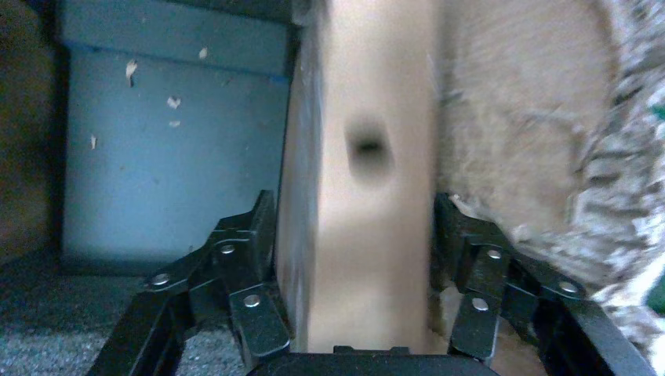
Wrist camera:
From the camera, how far is the spot at pixel 104,361? Reply in plain English. The distance from the camera to the spot at pixel 104,361 is 7.2 cm.
